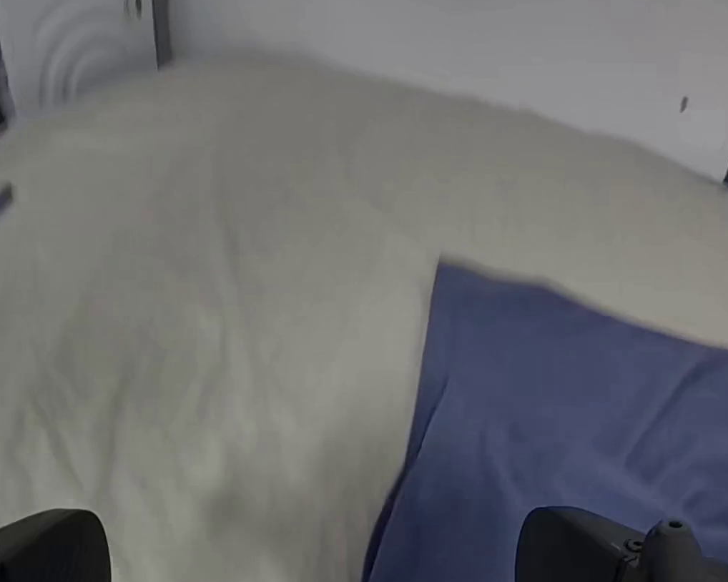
What's the depth of the surface at column 416, row 367 in this frame (centimeters)? Leave out the unit.
29.3
What's the depth of the surface at column 654, row 162 in this frame (centimeters)? Leave out the unit.
91.1
What's the depth of the surface at column 592, row 455 in this frame (centimeters)? Leave out the unit.
24.9
What's the depth of the surface at column 299, row 483 in this frame (centimeters)? Leave out the unit.
21.6
What's the depth of the surface at column 134, row 38 in this frame (centimeters)? Leave out the unit.
92.9
What's the depth of the surface at column 38, row 44 in this frame (centimeters)? Leave out the unit.
63.4
